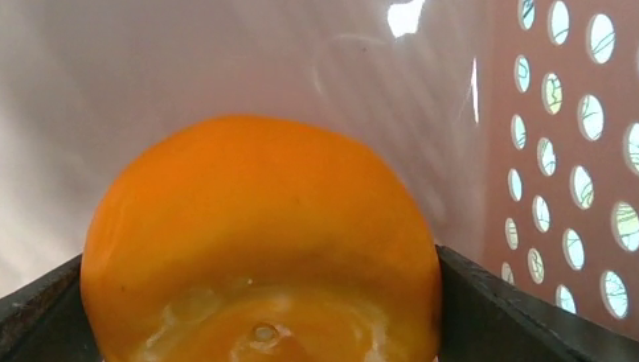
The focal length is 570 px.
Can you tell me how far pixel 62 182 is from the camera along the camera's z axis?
170 millimetres

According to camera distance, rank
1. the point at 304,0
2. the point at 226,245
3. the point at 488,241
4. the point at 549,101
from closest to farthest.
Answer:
the point at 226,245, the point at 549,101, the point at 304,0, the point at 488,241

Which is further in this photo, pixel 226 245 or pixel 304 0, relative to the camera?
pixel 304 0

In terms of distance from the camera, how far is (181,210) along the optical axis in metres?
0.105

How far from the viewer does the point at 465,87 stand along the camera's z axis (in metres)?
0.164

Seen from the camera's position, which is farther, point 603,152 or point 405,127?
point 405,127

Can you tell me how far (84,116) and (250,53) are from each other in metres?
0.052

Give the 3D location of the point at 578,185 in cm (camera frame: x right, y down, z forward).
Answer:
(5.3, 0.1, 12.1)

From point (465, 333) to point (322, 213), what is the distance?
0.136ft

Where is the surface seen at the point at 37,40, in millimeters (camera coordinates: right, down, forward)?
(-78, -39, 151)

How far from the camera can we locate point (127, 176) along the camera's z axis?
0.116 metres

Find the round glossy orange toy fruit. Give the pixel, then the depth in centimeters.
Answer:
(262, 226), 10.4 centimeters

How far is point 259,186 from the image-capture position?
10.7cm

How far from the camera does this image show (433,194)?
0.582 ft

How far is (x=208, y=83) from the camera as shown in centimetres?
15.9

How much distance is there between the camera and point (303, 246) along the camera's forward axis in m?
0.105

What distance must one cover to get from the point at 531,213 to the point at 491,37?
0.049 m

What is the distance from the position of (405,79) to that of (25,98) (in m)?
0.108
